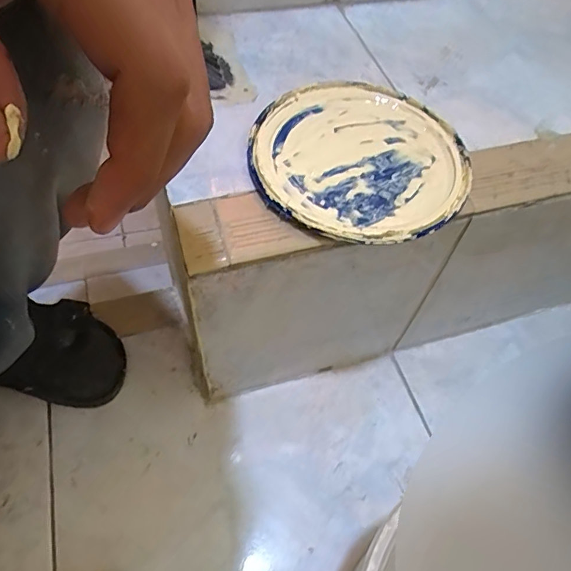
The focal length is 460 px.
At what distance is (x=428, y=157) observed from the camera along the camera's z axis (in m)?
0.39

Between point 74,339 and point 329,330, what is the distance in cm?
28.1

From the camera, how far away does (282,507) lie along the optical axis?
479mm

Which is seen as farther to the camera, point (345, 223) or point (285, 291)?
point (285, 291)

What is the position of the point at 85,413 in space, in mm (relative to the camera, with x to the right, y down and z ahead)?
(-221, 142, 512)

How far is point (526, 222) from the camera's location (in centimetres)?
41.3

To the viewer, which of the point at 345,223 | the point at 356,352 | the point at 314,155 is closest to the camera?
the point at 345,223

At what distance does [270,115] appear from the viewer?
1.297 ft

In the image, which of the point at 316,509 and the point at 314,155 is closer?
the point at 314,155

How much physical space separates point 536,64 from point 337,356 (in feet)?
1.26

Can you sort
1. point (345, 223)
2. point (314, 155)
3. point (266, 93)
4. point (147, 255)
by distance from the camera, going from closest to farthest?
1. point (345, 223)
2. point (314, 155)
3. point (266, 93)
4. point (147, 255)

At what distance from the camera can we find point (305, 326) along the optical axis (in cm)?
45.8

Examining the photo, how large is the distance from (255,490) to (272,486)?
0.02 meters

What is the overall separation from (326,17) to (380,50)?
72 mm

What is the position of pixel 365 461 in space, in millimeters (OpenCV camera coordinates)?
(87, 191, 503)

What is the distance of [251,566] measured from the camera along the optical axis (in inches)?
17.66

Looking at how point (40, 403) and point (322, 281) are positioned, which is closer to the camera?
point (322, 281)

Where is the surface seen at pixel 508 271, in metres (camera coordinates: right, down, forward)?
(0.268, -0.017, 0.553)

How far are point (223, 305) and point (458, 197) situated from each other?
204 millimetres

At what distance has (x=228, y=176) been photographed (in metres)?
0.36

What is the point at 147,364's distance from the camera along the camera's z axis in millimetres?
543

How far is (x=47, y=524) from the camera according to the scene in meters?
0.45

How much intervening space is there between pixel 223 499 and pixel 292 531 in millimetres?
77
